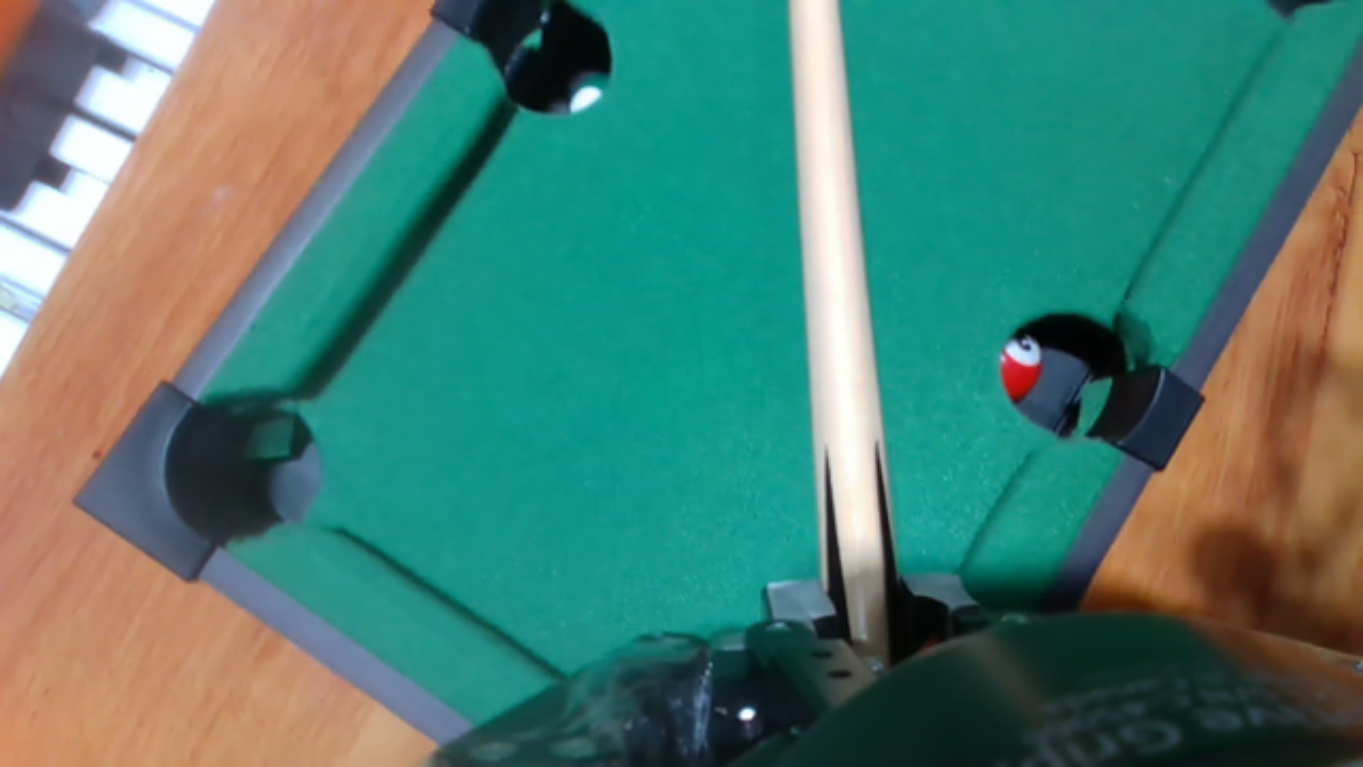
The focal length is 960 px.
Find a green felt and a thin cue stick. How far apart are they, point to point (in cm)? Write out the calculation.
Green felt: at (556, 416), depth ≈ 27.0 cm
Thin cue stick: at (844, 384), depth ≈ 17.8 cm
Offset across the image ≈ 6.7 cm
Depth offset = 27.0 − 17.8 = 9.2 cm
Straight-line distance = √(offset across the image² + depth offset²) = √(6.7² + 9.2²) = 11.4 cm
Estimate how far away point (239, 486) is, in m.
0.28
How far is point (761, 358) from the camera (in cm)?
27.3
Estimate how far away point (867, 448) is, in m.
0.18
